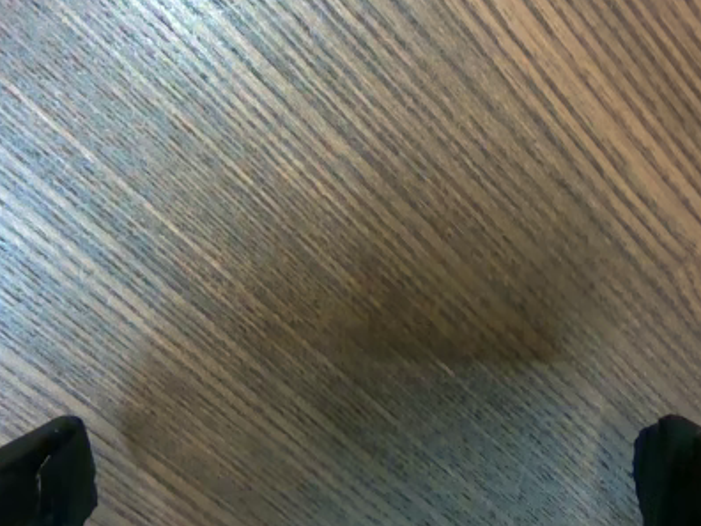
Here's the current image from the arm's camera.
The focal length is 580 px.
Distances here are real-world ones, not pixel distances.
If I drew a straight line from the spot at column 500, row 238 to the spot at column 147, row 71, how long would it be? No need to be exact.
Roughly 3 inches.
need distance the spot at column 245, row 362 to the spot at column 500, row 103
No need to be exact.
Roughly 3 inches.
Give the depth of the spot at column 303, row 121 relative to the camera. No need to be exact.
Roughly 4 inches.
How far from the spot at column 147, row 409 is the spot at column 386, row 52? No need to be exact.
Roughly 3 inches.
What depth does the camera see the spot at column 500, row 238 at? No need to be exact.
Roughly 4 inches.
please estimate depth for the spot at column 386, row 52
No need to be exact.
Roughly 4 inches.
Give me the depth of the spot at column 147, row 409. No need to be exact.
Roughly 4 inches.
